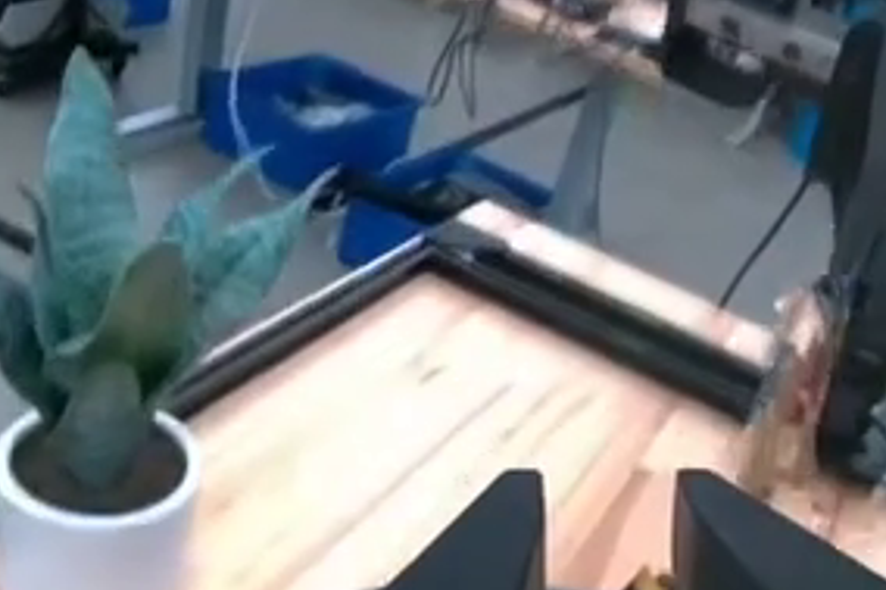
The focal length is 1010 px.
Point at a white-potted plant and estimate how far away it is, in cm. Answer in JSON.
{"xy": [126, 301], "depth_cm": 37.2}
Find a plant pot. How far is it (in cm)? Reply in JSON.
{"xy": [85, 566], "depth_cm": 45.6}
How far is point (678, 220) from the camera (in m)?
3.494
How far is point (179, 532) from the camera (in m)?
0.483
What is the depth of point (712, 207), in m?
3.704
